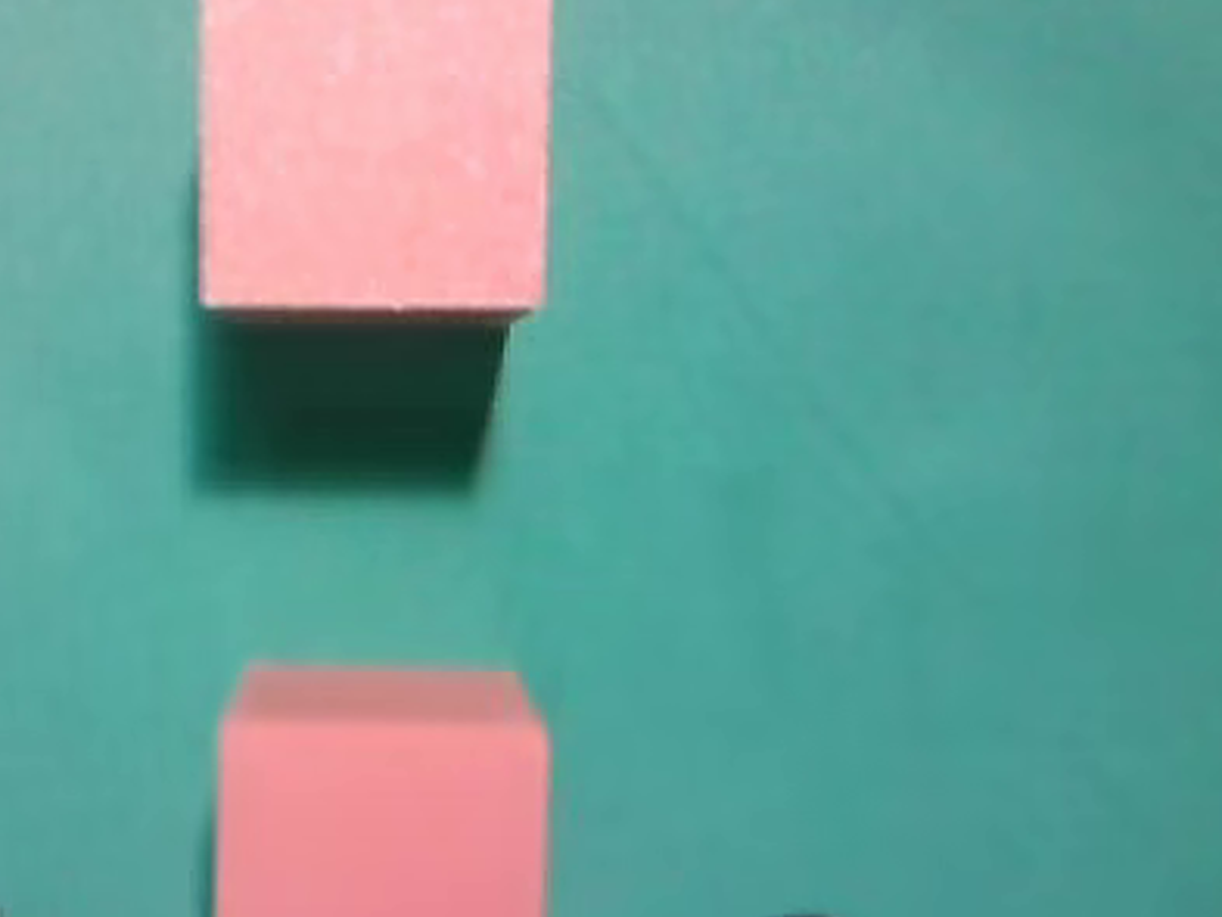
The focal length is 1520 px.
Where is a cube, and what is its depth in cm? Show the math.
Pixel: (380, 791)
Opposite edges: (219, 862), (545, 870)
Size in pixels = √((545 - 219)² + (870 - 862)²) = 326 px
Real size ≈ 2.9 cm
Depth = focal length · real size / size in pixels = 1520 · 2.9 / 326 = 13.5 cm
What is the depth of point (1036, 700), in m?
0.170
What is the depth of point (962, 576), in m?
0.169
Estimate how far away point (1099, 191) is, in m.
0.165
